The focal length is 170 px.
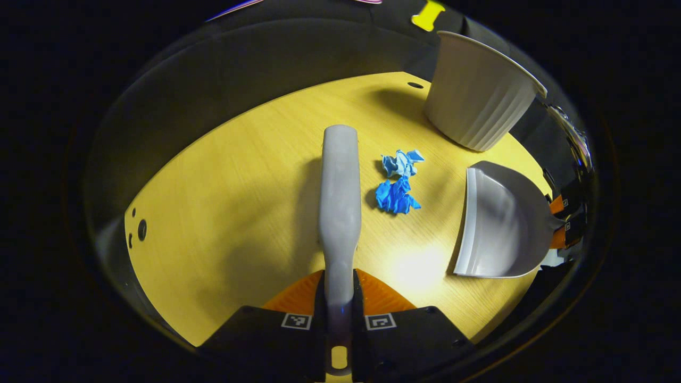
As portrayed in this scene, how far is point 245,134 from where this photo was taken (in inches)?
9.69

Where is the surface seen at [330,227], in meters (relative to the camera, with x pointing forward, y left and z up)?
(0.125, 0.008, -0.027)

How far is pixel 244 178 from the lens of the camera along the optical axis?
21.0cm

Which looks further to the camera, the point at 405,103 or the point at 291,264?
the point at 405,103

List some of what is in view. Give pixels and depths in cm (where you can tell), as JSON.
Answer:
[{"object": "darker blue wad", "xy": [395, 197], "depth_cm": 18.9}, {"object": "small broom", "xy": [339, 191], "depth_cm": 13.7}, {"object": "bench", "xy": [229, 213], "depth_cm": 18.8}, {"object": "paler blue wad", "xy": [401, 162], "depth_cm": 20.8}, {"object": "garbage bin", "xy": [473, 101]}]

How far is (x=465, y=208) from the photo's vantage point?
196 mm

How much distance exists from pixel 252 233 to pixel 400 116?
0.33 meters

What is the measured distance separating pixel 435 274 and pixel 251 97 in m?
0.45

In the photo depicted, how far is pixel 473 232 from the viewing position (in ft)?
0.57

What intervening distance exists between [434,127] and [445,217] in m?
0.21

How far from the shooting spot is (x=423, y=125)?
0.27 m

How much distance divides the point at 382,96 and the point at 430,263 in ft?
1.23

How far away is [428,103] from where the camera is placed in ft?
0.86

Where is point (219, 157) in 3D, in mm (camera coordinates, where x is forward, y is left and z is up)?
(224, 199, 71)

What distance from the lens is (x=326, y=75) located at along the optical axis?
31.1 cm

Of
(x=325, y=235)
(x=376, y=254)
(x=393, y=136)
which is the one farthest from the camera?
(x=393, y=136)

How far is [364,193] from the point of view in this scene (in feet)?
0.67

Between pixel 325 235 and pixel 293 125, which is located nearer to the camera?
pixel 325 235
